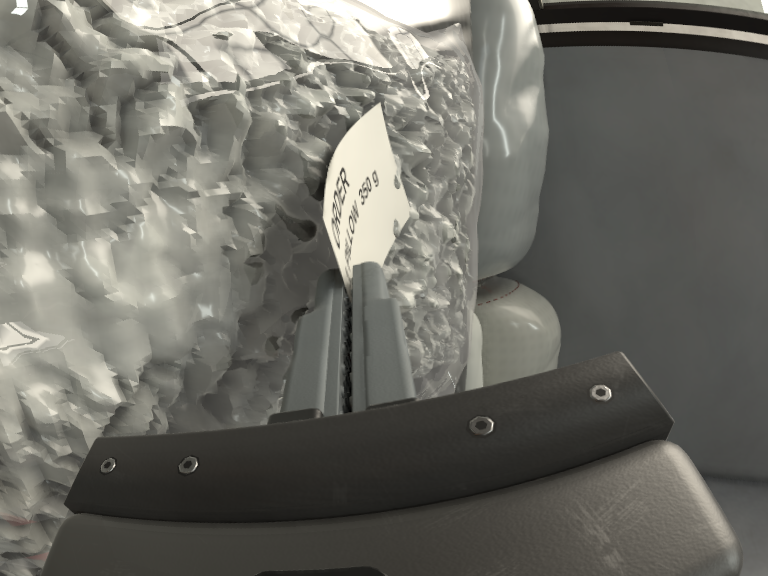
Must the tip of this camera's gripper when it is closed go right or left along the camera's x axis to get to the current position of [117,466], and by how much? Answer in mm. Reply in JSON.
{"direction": "left", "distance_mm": 41}

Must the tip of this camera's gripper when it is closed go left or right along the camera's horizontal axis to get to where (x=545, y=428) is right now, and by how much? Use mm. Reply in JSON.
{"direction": "right", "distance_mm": 36}

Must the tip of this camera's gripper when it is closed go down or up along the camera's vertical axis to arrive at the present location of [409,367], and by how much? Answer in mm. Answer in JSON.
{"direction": "down", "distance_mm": 19}

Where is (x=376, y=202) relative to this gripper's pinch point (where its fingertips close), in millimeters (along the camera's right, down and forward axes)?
(7, -46, 59)

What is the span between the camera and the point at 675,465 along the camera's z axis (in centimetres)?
4.1

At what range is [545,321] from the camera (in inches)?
27.41

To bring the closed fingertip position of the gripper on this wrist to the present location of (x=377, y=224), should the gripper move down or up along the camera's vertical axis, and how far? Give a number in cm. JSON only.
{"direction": "up", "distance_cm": 3.4}

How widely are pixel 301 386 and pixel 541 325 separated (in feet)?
2.193

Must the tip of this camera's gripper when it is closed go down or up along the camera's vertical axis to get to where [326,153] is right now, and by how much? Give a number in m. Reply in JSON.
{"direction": "up", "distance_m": 0.062}

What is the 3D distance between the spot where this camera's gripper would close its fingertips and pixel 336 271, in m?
0.011

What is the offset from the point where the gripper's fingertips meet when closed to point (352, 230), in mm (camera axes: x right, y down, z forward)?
(-3, -25, 22)

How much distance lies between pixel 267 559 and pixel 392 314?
0.254ft

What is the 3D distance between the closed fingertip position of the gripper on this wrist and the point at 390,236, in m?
0.085

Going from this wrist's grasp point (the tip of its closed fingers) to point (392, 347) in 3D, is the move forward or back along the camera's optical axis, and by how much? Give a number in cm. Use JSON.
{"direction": "back", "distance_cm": 5.3}

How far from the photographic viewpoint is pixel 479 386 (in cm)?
60.7

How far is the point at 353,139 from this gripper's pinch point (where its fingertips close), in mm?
78

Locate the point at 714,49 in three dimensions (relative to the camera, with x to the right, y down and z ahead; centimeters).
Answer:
(74.5, -53.8, 56.1)

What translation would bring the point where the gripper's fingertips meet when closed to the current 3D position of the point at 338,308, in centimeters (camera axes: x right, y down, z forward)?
(-0.3, 0.6, -3.0)

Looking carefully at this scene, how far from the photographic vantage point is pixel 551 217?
857mm

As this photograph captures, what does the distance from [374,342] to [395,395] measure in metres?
0.021
